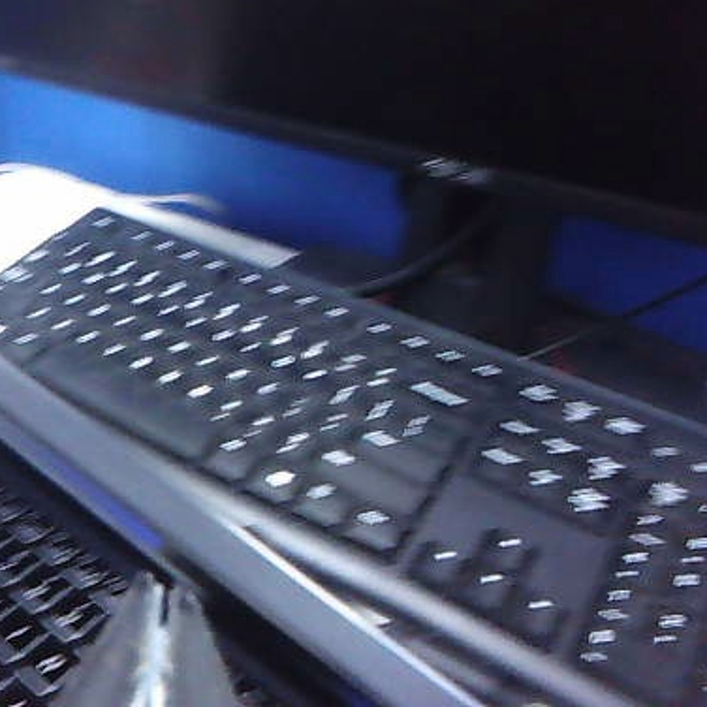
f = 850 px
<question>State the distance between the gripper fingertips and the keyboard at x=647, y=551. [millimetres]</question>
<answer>303 mm</answer>
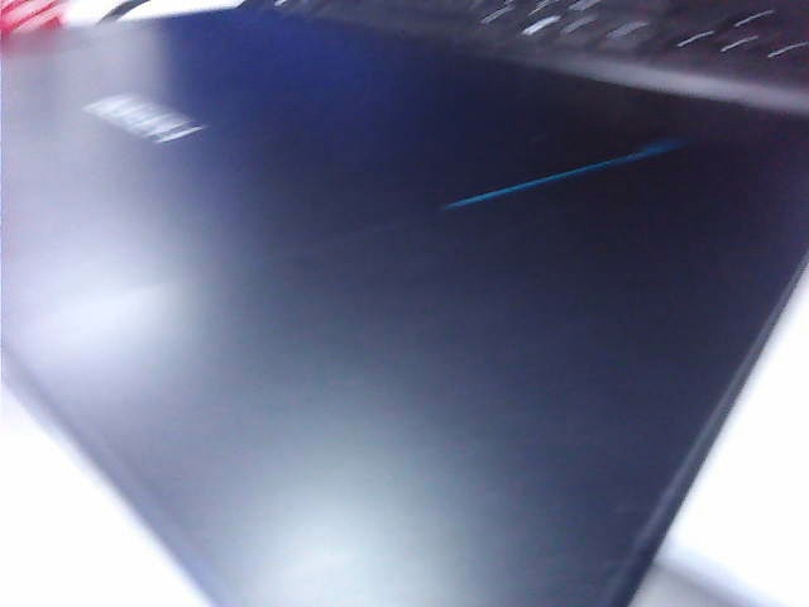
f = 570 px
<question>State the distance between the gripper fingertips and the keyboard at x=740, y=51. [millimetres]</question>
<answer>268 mm</answer>
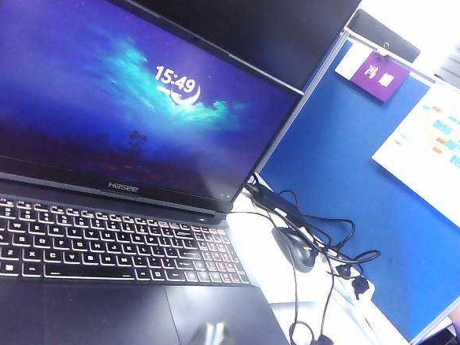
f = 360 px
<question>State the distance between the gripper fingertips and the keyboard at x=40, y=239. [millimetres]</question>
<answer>339 mm</answer>
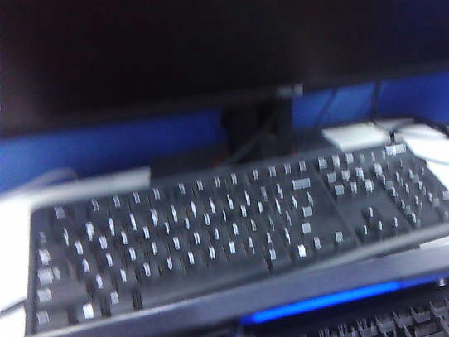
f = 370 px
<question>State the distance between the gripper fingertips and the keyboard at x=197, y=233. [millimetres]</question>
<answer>279 mm</answer>
